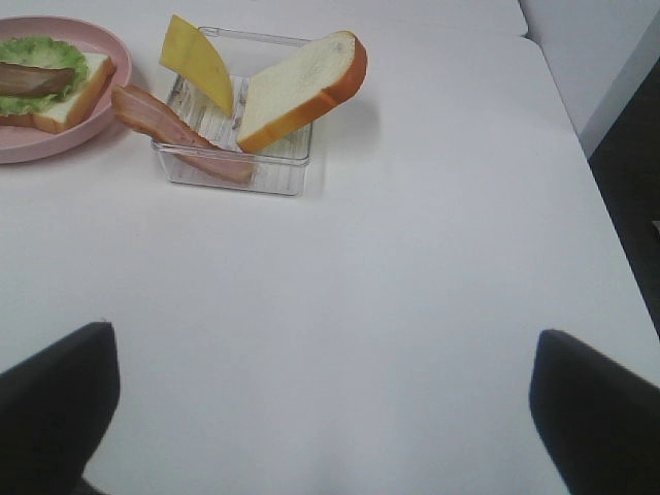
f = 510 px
Suppose the picture is rotated 180 degrees. Which side of the gripper would the reddish-brown bacon strip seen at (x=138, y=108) then be on, left or right? right
Of the yellow cheese slice seen at (x=189, y=54) or the bread slice seen at (x=294, y=92), which would a left-moving sweep hit last? the yellow cheese slice
If you stood where the camera is, facing the same way, which way, right or left, would you turn your head to look straight at the reddish-brown bacon strip? left
If you walked around to the far side and faced the camera, would the bread slice seen at (x=294, y=92) be on your left or right relative to the yellow cheese slice seen at (x=189, y=54)? left
